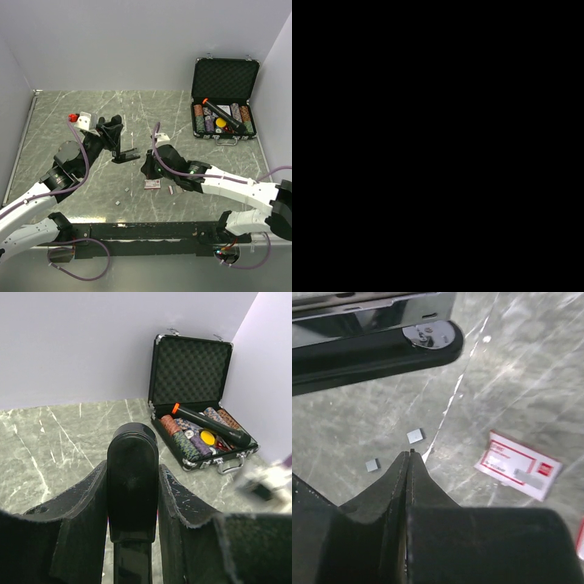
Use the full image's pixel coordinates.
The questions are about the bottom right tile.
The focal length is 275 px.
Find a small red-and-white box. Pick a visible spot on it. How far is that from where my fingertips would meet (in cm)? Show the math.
Where the fingertips would meet: pixel (409, 457), depth ~ 14.9 cm
Small red-and-white box: pixel (518, 466), depth ~ 24.8 cm
Ahead = object depth - fingertip depth = 24.8 - 14.9 = 9.9 cm
Right of the fingertips ~ 9.4 cm
Down from the fingertips ~ 2.0 cm
Straight-line distance = sqrt(ahead**2 + right**2 + down**2) = sqrt(9.9**2 + 9.4**2 + 2.0**2) = 13.8 cm
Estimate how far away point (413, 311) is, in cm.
11.5
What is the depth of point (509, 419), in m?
0.26
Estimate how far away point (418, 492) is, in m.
0.09
